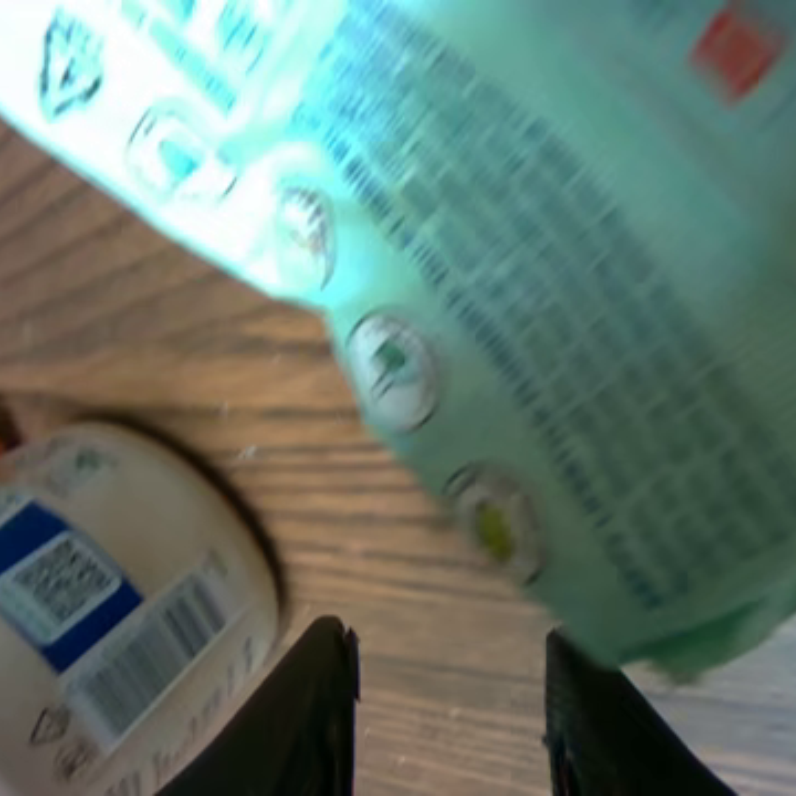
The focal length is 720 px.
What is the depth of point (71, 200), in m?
0.121
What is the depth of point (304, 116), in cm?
6.9
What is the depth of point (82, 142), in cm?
8.2
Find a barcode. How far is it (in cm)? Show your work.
Location: (124, 684)
Edges: (89, 718), (213, 594)
Size in pixels = sqrt((213 - 89)**2 + (718 - 594)**2) = 175 px
Actual size ~ 2.7 cm
Depth = focal length * actual size / size in pixels = 720 * 2.7 / 175 = 11.1 cm
